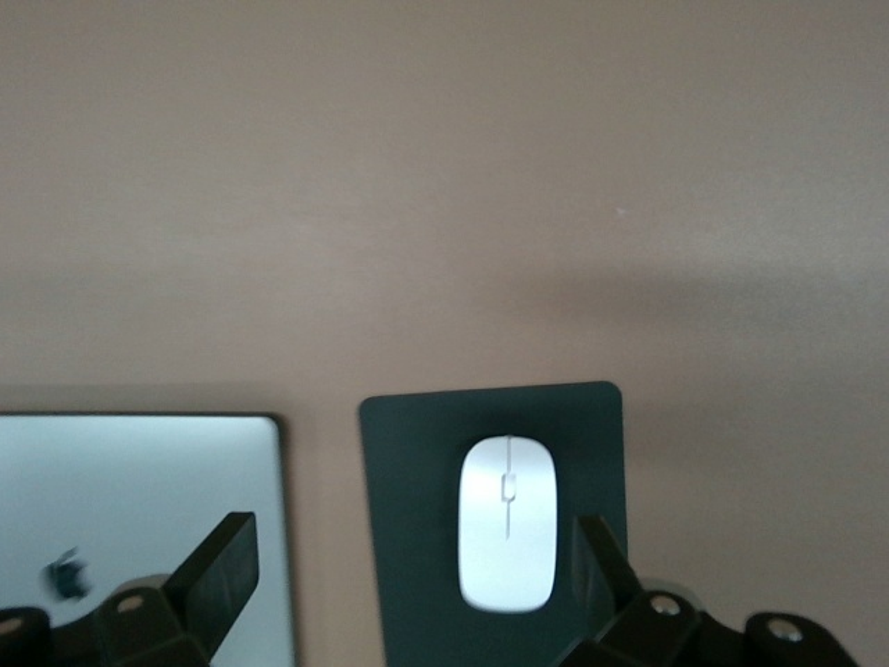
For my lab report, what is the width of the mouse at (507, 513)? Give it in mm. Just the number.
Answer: 59
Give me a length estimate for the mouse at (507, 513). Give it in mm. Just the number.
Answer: 113
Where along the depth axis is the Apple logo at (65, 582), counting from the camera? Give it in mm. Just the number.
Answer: 356
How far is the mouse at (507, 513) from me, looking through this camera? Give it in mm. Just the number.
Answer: 325
